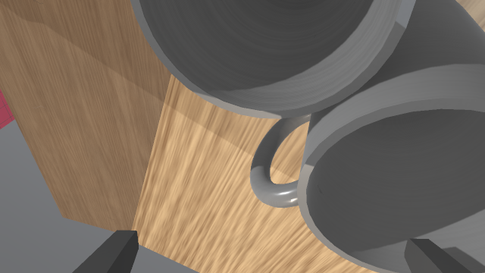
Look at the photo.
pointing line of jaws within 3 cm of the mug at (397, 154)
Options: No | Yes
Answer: No
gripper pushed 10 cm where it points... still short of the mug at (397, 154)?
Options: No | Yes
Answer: No
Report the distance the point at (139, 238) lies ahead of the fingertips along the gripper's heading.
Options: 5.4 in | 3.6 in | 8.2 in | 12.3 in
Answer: 8.2 in
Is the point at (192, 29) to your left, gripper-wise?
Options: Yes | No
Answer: Yes
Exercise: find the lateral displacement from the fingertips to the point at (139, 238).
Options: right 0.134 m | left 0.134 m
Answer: left 0.134 m
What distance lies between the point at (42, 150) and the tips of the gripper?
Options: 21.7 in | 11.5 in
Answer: 11.5 in
